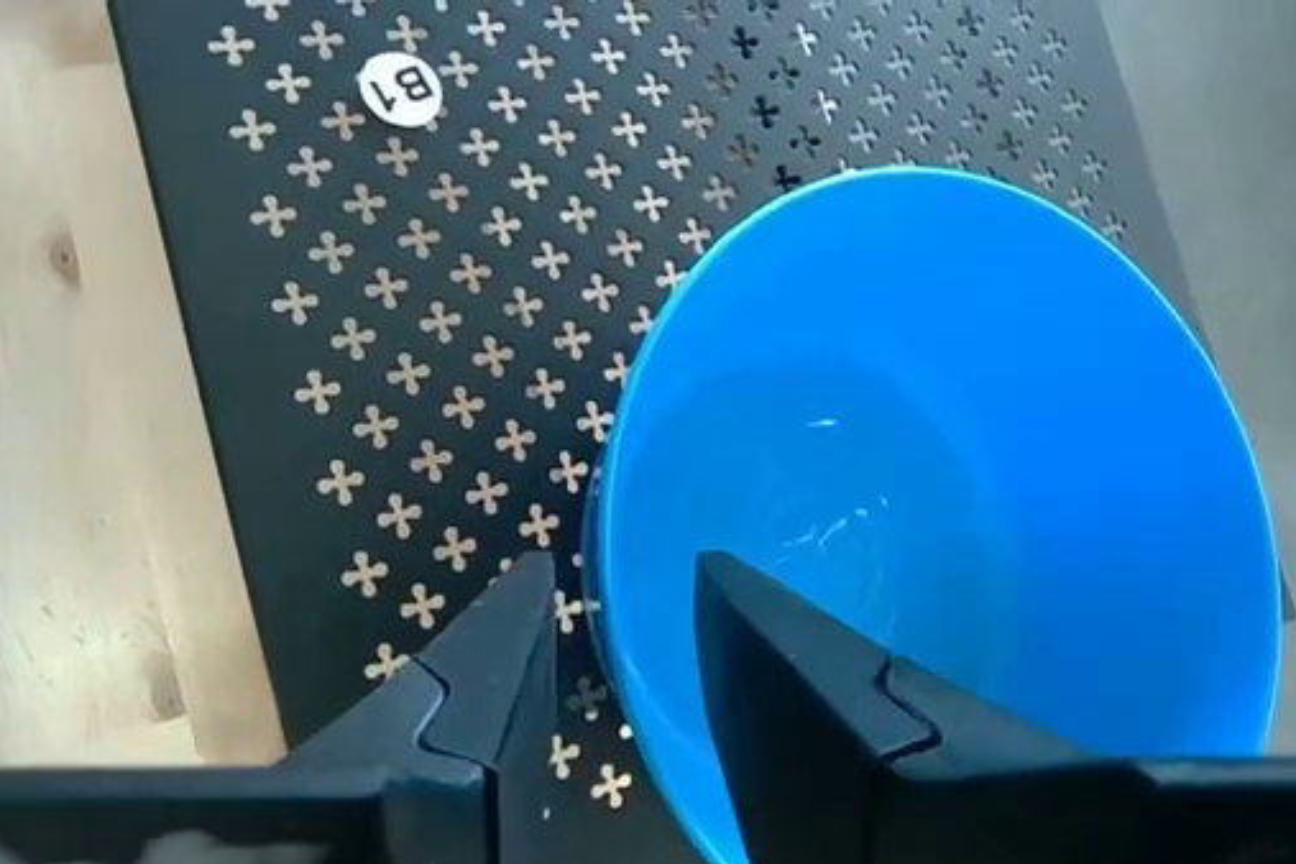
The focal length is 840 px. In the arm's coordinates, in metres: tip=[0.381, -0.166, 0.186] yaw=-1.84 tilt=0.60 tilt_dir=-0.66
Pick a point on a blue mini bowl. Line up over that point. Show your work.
Blue mini bowl: pixel (952, 515)
Spot straight below the gripper: (571, 606)
Offset right in the picture ≈ 0.079 m
Offset up in the picture ≈ 0.018 m
Picture right, in the arm's axes = (cos(yaw), sin(yaw)) = (cos(-1.84), sin(-1.84)) = (-0.266, -0.964)
Picture up, in the arm's axes = (-sin(yaw), cos(yaw)) = (0.964, -0.266)
Move = offset right × picture right + offset up × picture up = 0.079 × (-0.266, -0.964) + 0.018 × (0.964, -0.266) = (-0.004, -0.081) m
Goal = tip + move = (0.381, -0.166) + (-0.004, -0.081) = (0.377, -0.247) m
Distance to move = √((-0.004)² + (-0.081)²) = 0.081 m
Lined up already (within 0.02 m)? 0.081 ≥ 0.02, so no
